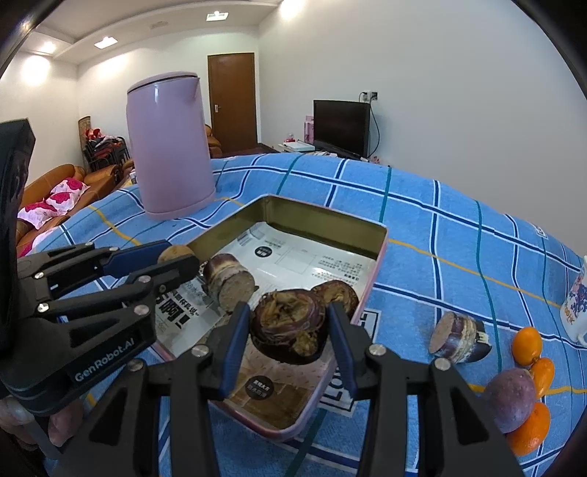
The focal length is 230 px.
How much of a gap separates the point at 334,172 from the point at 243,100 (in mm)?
4332

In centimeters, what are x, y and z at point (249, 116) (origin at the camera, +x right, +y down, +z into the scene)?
(-73.6, -262.4, 378.1)

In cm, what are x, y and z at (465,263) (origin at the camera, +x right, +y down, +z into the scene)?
(23.1, 1.6, 22.4)

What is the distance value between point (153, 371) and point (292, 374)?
0.100 meters

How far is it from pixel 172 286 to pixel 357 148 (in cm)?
180.1

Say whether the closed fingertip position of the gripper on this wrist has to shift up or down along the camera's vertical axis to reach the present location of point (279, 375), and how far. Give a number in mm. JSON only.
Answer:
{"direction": "down", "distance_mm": 48}

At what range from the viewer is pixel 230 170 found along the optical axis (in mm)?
407

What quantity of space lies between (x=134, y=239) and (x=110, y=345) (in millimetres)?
263

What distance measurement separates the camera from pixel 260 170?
367 mm

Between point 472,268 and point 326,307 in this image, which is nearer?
point 326,307

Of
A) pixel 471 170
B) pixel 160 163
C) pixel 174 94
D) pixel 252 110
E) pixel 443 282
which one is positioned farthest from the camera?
pixel 252 110

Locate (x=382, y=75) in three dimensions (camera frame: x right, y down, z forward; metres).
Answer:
(0.719, -1.323, 1.186)

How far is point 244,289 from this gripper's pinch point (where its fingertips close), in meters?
0.061

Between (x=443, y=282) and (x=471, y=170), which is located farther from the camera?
(x=471, y=170)

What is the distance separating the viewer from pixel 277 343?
0.101m

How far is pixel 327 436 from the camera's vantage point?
10.2 cm

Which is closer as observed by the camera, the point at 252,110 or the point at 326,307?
the point at 326,307

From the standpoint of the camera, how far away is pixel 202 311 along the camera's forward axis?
179 mm

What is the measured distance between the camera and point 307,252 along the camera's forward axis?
0.245m

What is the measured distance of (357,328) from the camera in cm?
9.0

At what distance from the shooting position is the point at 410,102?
1097 mm

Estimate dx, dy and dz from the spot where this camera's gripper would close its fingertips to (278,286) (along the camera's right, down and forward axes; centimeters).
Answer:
(-0.9, -0.4, 7.6)

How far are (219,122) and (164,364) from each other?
4.500 meters

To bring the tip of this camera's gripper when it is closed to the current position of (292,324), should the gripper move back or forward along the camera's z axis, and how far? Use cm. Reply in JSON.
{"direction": "back", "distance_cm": 2.4}

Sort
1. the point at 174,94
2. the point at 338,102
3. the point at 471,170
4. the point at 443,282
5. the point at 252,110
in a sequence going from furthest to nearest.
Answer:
the point at 252,110
the point at 338,102
the point at 471,170
the point at 174,94
the point at 443,282

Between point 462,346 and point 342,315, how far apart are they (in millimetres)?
109

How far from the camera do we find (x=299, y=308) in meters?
0.111
